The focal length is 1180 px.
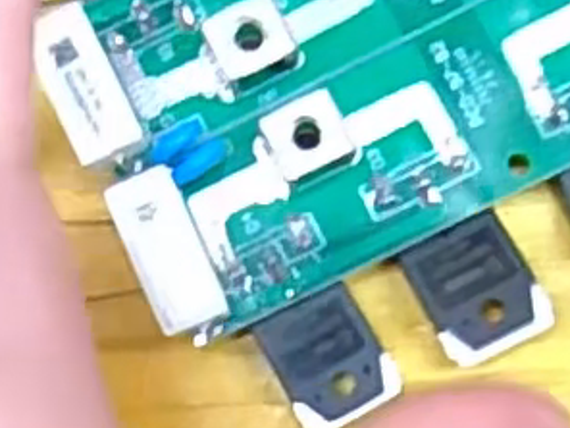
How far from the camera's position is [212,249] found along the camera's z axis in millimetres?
169

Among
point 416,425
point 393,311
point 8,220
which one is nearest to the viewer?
point 8,220

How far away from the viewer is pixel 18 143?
12.1 cm

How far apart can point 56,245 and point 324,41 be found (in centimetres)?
6.6

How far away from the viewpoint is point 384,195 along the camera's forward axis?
171 millimetres

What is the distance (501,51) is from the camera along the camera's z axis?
0.173 metres

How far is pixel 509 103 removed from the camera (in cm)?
17.2

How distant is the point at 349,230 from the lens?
0.170m

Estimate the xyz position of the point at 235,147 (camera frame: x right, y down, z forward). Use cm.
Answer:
(-0.7, -1.0, 17.2)

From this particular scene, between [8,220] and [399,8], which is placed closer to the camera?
[8,220]

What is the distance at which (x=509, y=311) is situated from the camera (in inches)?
6.67

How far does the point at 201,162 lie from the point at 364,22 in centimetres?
3.1

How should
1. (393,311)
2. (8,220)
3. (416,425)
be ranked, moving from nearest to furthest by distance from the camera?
(8,220), (416,425), (393,311)

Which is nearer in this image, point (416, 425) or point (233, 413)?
point (416, 425)

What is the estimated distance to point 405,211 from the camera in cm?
17.0

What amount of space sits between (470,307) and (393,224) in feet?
0.051

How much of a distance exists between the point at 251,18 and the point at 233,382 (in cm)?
5.5

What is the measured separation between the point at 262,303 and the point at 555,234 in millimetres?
44

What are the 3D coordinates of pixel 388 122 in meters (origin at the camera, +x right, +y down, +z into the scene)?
(0.014, -0.013, 0.172)

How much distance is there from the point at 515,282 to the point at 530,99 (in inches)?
1.02

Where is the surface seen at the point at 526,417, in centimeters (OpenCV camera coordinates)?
(3.1, 2.7, 15.9)

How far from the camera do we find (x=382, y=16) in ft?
0.572
